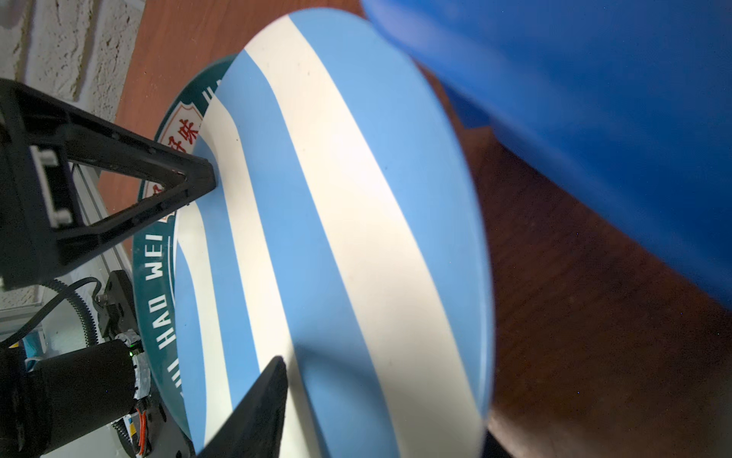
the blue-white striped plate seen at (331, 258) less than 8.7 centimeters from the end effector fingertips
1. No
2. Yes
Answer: 2
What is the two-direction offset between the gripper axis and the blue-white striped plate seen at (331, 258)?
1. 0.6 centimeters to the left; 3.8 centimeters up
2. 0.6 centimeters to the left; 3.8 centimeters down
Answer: 1
